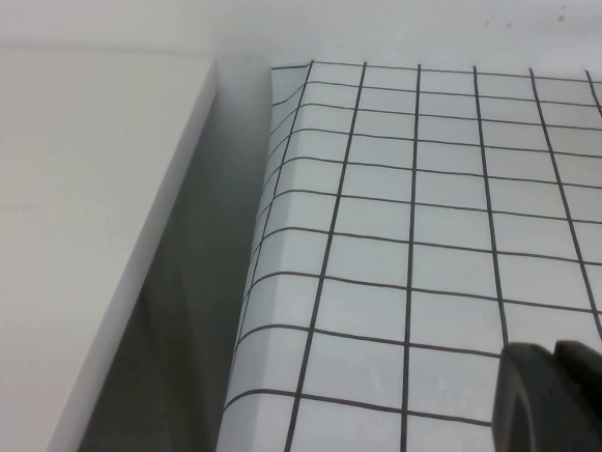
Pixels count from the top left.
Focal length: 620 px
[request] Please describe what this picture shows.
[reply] It shows a white surface with a black grid pattern and a rounded edge, a plain white surface to its left across a gap, and part of a dark gripper in the lower right corner.
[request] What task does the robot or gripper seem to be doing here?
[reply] No clear task can be seen, as the gripper isn't holding anything and is just over a surface with a grid pattern.
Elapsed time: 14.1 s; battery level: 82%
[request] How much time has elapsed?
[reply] 14.1 s
[request] distance camera pixel (498, 115)
Answer in cm. Roughly is fine. Say it as you would aloud.
[reply] Fifty-two centimetres.
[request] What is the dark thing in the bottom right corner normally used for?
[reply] It looks like part of a gripper, which is normally used for grasping and holding things.
[request] How far does the spot at (68, 232) lie from the point of view of this shot (cm)? Roughly is fine. Say it as you would aloud.
[reply] Forty centimetres.
